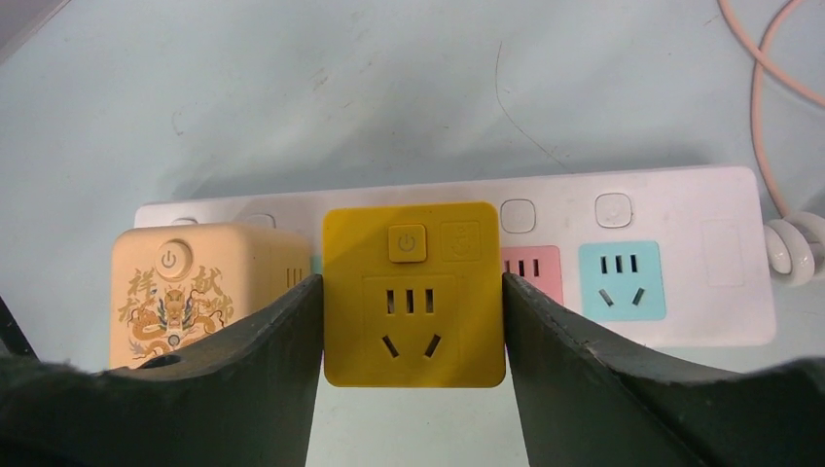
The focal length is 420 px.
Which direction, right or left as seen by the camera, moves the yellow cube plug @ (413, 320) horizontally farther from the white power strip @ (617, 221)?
Left
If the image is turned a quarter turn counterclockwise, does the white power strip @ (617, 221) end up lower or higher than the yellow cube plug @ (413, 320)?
Higher
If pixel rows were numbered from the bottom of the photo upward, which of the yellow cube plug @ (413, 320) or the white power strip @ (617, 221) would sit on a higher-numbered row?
The white power strip
